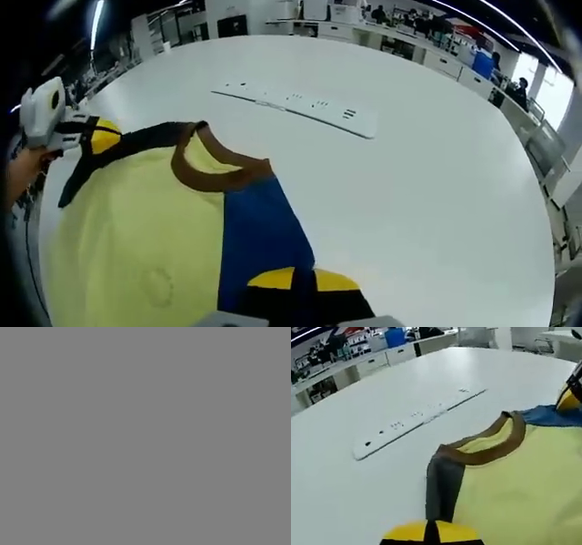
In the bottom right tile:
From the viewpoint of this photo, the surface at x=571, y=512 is 121 mm away.
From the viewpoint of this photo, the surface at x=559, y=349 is 1727 mm away.
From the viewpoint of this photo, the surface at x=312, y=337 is 4525 mm away.
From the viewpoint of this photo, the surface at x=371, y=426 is 343 mm away.
